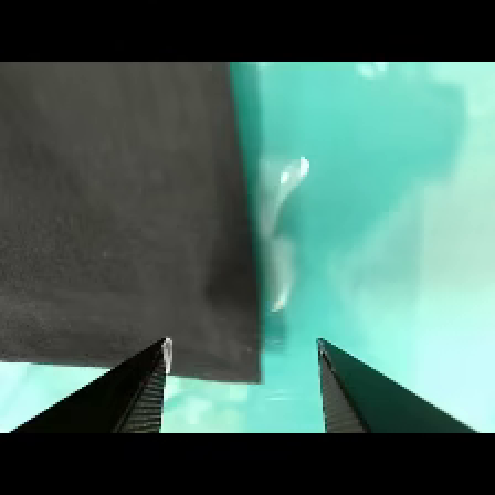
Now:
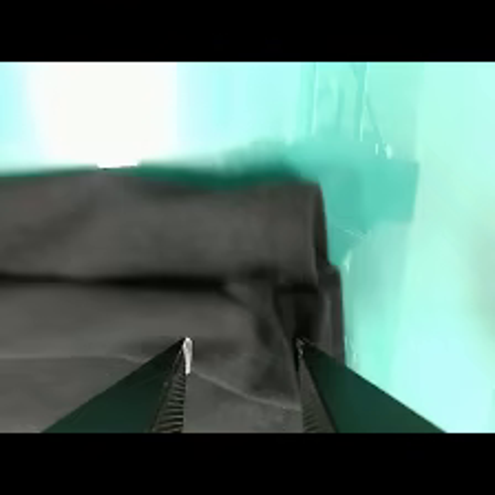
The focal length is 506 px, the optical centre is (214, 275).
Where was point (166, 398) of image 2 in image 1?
on the gripper
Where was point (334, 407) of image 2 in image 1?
on the gripper
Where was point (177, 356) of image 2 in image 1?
on the gripper
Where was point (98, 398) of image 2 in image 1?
on the gripper
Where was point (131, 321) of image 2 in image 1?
out of view
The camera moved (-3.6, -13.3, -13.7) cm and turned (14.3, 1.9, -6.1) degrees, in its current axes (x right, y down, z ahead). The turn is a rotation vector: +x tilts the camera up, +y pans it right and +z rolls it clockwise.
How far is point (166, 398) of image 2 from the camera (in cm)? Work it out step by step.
Match in image 1: it moves with the camera, so can't triangulate
Estimated depth ≈ 13.8 cm
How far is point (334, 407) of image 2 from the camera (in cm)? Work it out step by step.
Match in image 1: it moves with the camera, so can't triangulate
Estimated depth ≈ 12.2 cm
